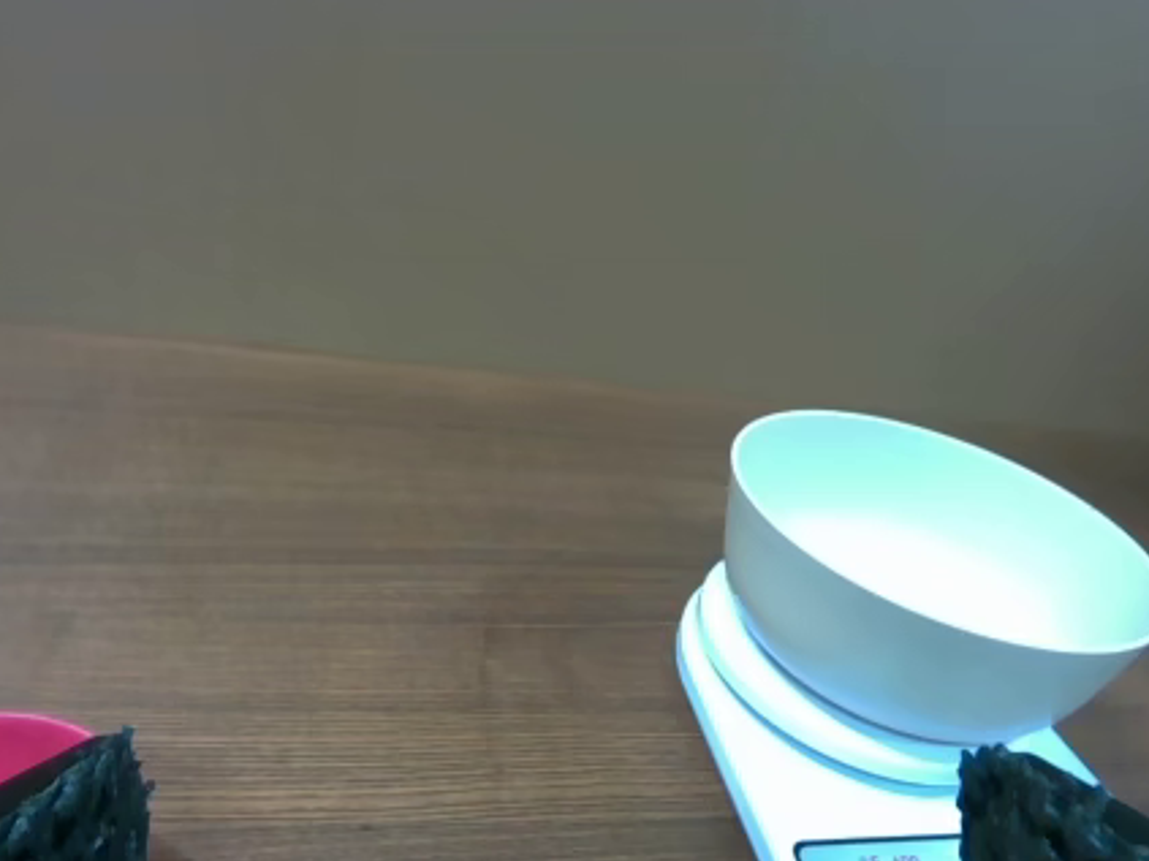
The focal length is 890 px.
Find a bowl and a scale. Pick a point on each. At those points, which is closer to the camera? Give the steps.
Bowl: at (914, 628), depth ≈ 27.2 cm
Scale: at (840, 786), depth ≈ 31.0 cm
Comparison: 27.2 < 31.0
Closer: bowl
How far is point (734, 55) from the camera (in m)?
0.550
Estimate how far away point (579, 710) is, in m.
0.352
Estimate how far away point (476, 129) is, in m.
0.544
